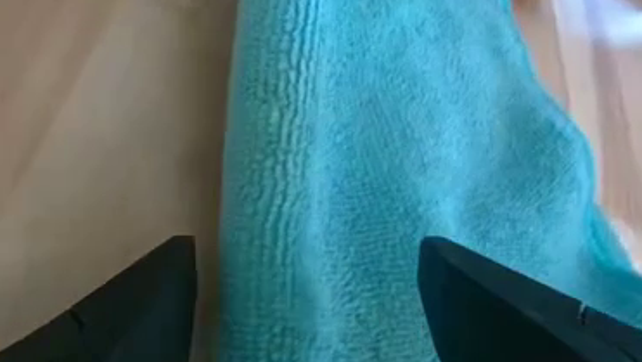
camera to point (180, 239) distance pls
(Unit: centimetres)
Roughly 10.2cm from the viewpoint.
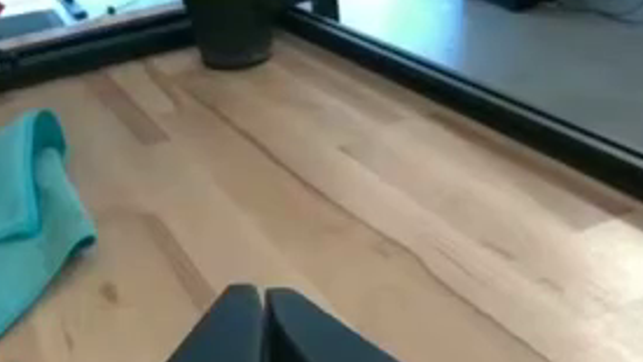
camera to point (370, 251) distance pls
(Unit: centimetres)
Roughly 41.0cm from the viewpoint.
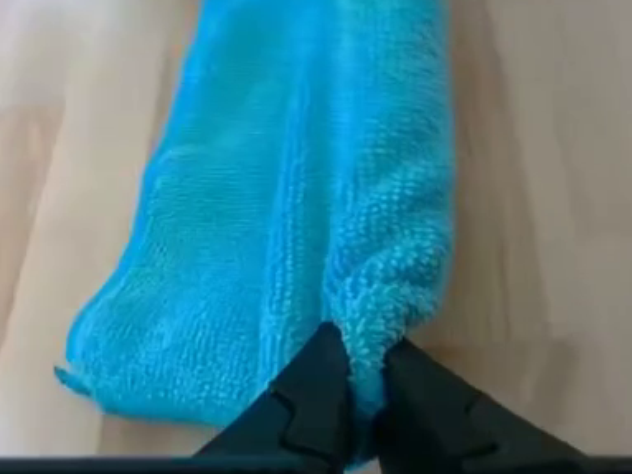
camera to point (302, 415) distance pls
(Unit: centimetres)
Roughly 6.7cm from the viewpoint.
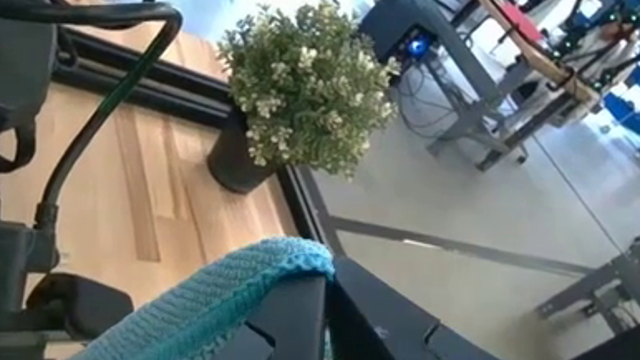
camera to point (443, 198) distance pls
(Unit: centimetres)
Roughly 321.9cm from the viewpoint.
